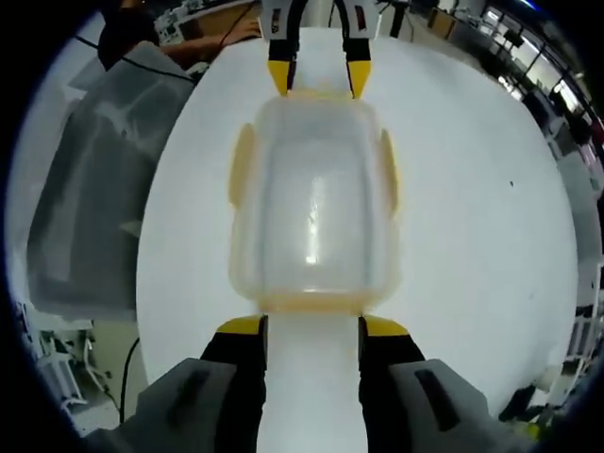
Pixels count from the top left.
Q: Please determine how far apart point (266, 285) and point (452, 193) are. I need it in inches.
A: 9.5 inches.
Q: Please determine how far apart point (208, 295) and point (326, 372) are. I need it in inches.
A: 5.5 inches.
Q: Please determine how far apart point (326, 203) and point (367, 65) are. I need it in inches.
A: 5.6 inches.
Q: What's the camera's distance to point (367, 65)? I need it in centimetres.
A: 12.3 centimetres.
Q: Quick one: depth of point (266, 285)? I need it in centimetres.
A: 17.9 centimetres.
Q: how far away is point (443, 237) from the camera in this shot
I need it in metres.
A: 0.191 metres.
